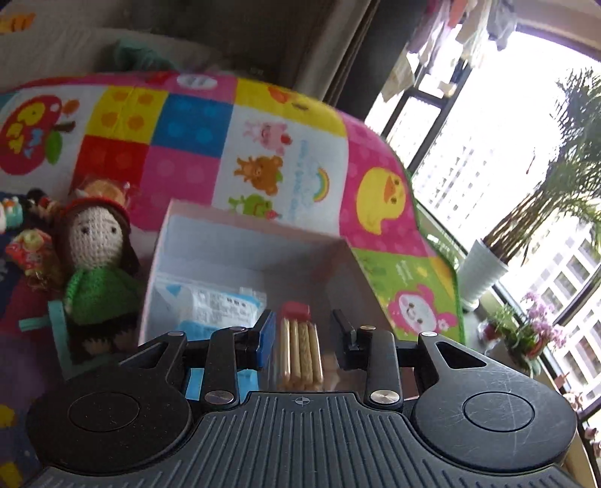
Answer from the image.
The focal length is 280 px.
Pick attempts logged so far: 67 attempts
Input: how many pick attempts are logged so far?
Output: 67 attempts
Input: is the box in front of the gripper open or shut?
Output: The box is open at the top.
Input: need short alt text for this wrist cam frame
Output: Gripper facing a box on a colourful mat by a window
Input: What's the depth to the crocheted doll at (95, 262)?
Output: 7.0 in
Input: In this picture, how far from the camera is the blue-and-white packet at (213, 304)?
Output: 7.8 in
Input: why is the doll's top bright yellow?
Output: It isn't, the doll's top is green.
